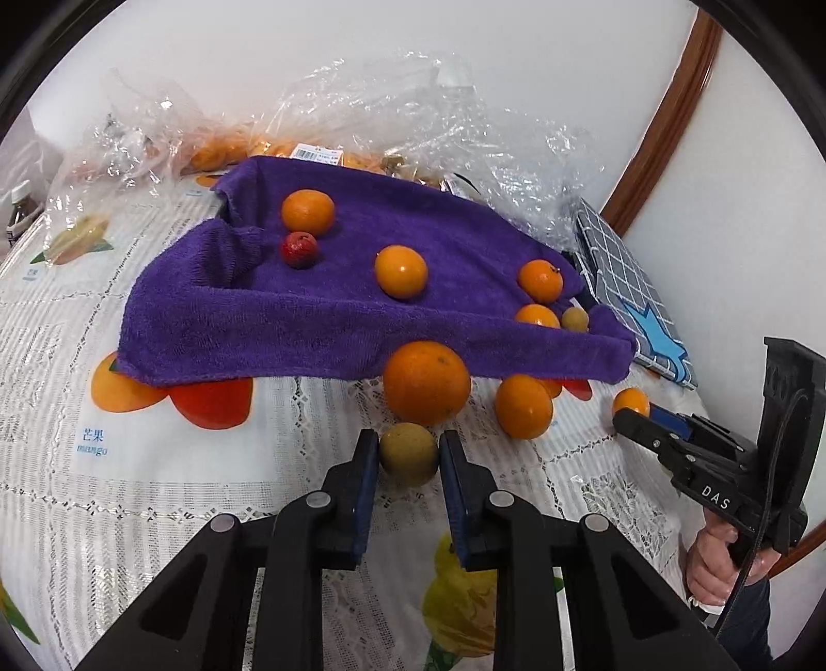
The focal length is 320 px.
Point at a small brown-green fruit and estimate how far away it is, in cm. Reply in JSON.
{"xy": [409, 453], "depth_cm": 11.1}
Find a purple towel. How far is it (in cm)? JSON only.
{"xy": [362, 310], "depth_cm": 13.5}
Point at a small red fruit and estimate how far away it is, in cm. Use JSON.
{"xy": [298, 249], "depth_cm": 17.8}
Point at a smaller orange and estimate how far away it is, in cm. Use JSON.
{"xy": [523, 406], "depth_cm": 15.5}
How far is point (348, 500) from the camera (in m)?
0.08
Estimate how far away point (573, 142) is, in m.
0.25
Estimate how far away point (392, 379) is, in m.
0.14
